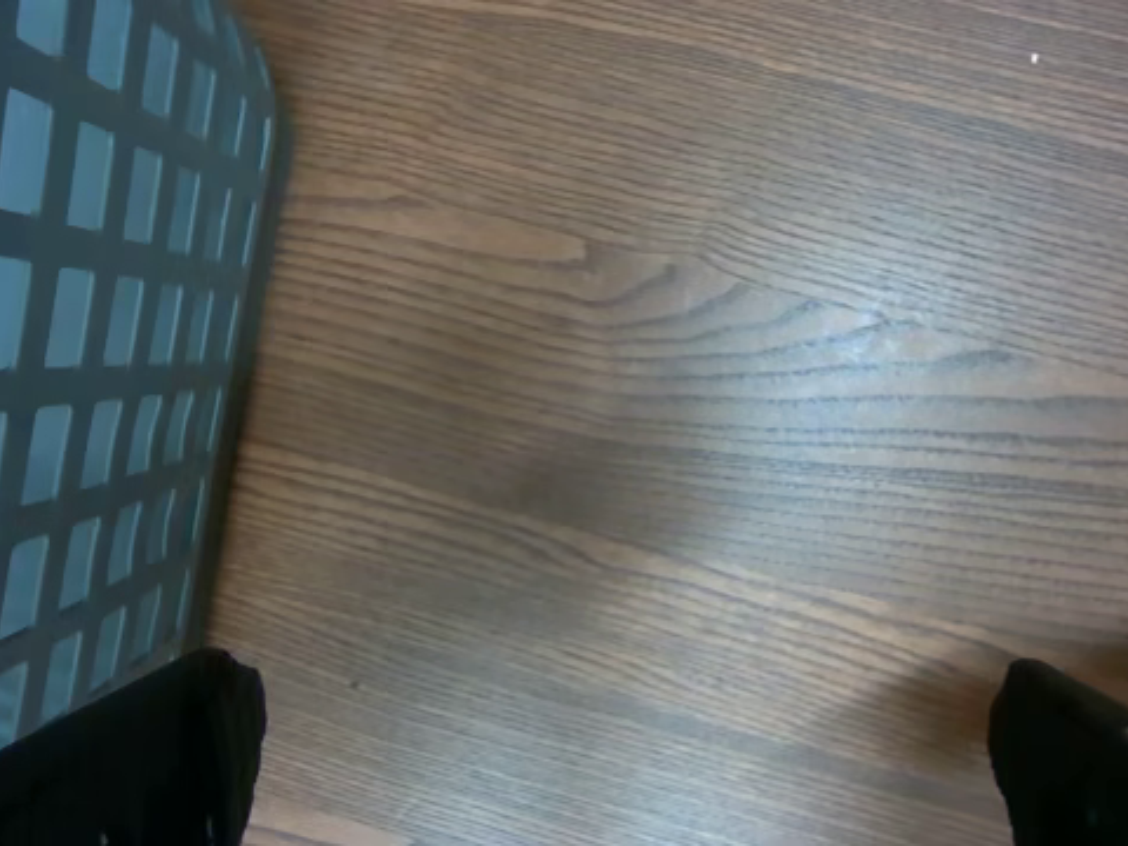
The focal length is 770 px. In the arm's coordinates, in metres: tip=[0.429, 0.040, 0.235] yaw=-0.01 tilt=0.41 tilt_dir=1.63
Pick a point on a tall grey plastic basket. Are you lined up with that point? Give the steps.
Tall grey plastic basket: at (74, 139)
Where the gripper would land: (629, 476)
Offset right in the image ~ -0.140 m
Offset up in the image ~ 0.099 m
Image right, in the arm's axes = (cos(yaw), sin(yaw)) = (cos(-0.01), sin(-0.01)) = (1.000, -0.010)
Image up, in the arm's axes = (-sin(yaw), cos(yaw)) = (0.010, 1.000)
Move = offset right * image right + offset up * image up = -0.140 * (1.000, -0.010) + 0.099 * (0.010, 1.000) = (-0.139, 0.100) m
New position = tip + move = (0.429, 0.040) + (-0.139, 0.100) = (0.290, 0.140) m
Distance to move = sqrt((-0.139)**2 + 0.100**2) = 0.171 m
Lined up (within 0.02 m)? 0.171 >= 0.02, so no
